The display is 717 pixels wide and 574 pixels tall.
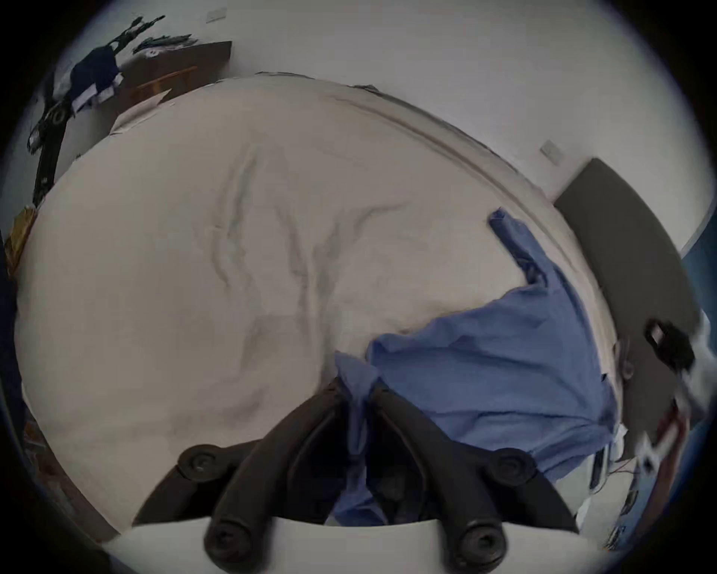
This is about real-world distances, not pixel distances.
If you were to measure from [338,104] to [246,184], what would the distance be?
488 mm

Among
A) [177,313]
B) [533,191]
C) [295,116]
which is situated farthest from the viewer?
[533,191]

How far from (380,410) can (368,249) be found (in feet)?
0.478

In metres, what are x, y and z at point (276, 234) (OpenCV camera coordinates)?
(-0.072, -0.047, 0.174)

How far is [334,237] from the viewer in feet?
0.623

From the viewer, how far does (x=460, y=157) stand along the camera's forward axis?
1.573 feet

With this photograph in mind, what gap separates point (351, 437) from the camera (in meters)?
0.084

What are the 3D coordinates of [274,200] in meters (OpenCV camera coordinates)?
(-0.086, -0.089, 0.193)

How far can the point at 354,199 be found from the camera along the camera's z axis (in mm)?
229

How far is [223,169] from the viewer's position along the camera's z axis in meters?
0.198

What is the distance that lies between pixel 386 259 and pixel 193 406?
194 mm

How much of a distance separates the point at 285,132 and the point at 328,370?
0.364 meters

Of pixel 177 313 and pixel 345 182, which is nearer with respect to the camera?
pixel 177 313

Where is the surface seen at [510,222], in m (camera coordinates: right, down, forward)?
(0.279, -0.121, 0.315)

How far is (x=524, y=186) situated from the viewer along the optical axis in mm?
682

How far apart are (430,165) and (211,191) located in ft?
1.231

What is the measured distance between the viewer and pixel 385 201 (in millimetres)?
244

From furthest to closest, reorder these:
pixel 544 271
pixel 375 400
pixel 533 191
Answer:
pixel 533 191
pixel 544 271
pixel 375 400

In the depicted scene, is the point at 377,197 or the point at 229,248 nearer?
the point at 229,248

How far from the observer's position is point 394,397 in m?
0.086

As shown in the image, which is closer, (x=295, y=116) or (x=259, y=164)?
(x=259, y=164)

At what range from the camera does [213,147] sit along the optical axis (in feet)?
0.720

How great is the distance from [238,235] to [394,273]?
14.2cm
